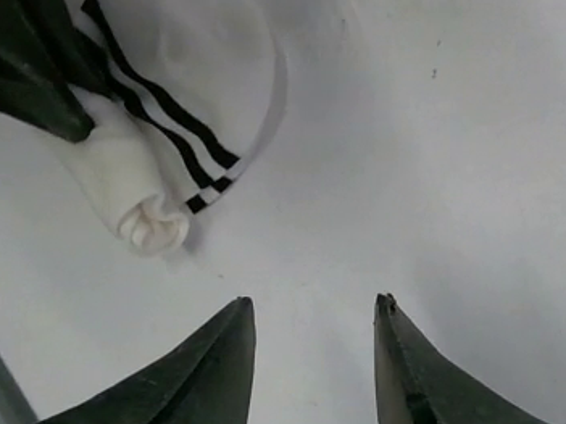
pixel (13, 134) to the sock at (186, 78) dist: 3.0 in
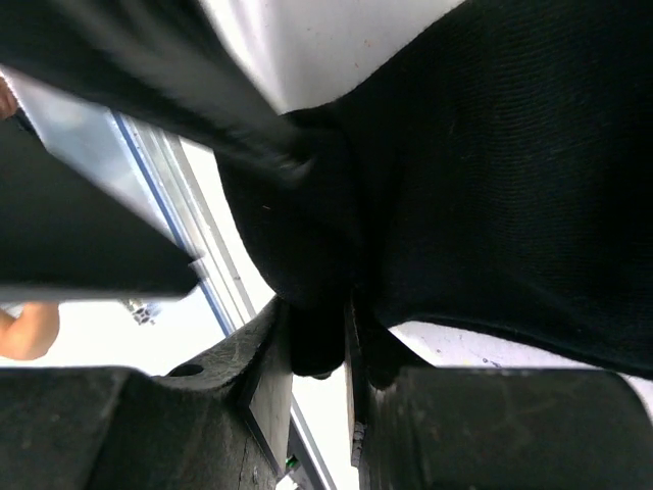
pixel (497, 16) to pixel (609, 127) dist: 1.1 in
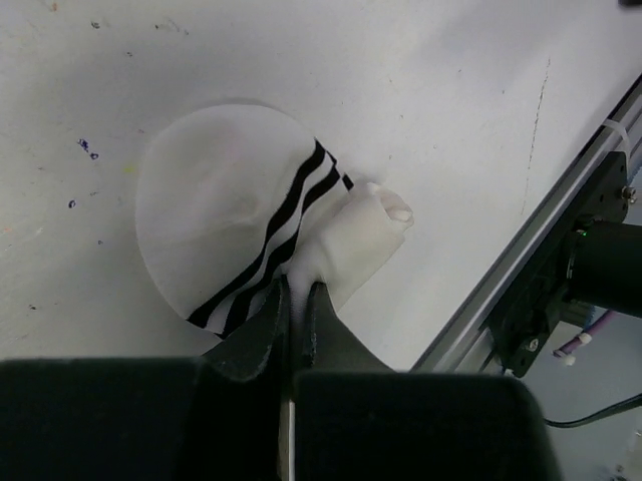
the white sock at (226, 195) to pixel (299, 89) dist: 1.9 in
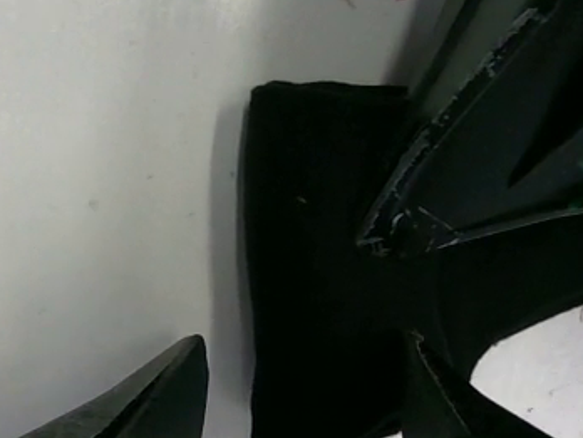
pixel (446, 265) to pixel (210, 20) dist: 3.3 in
